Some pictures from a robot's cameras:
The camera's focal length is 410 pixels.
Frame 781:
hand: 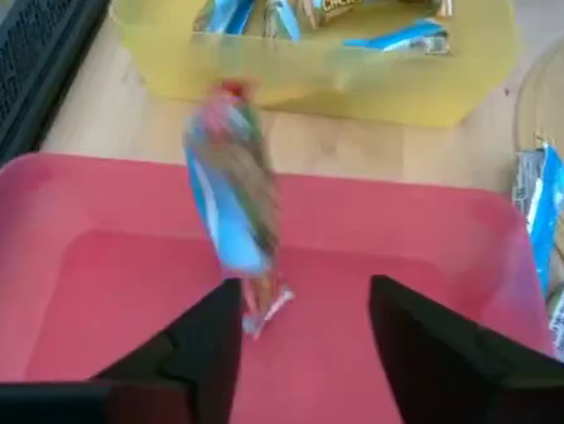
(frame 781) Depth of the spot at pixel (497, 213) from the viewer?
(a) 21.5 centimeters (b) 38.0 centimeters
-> a
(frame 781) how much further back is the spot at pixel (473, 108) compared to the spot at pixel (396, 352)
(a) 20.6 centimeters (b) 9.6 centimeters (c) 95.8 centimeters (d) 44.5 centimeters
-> a
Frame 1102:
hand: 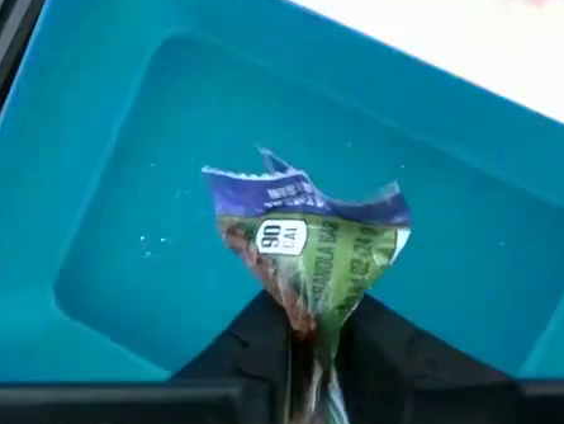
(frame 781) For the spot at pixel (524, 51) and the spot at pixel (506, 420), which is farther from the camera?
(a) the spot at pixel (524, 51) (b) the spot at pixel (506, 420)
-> a
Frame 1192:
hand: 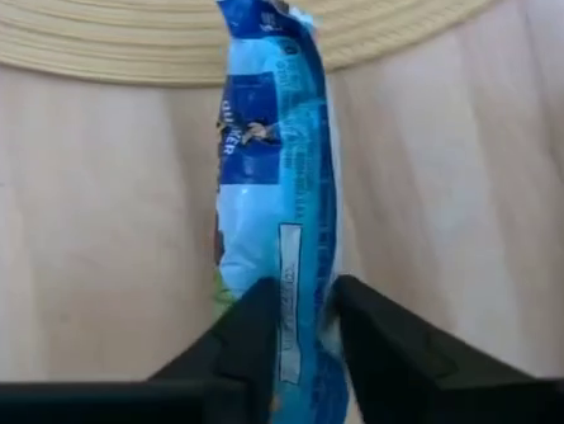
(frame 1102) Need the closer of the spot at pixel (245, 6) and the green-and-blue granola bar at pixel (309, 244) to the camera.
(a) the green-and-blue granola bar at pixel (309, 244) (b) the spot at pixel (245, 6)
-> a
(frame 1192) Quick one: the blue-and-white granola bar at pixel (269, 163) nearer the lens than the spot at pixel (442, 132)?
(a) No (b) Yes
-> b
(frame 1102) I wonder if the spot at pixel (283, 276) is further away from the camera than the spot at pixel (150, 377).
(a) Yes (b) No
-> b
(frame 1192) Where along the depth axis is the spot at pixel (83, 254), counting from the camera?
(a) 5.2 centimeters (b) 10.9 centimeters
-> b
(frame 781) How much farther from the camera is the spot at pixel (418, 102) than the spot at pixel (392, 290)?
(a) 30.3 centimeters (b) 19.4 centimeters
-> b
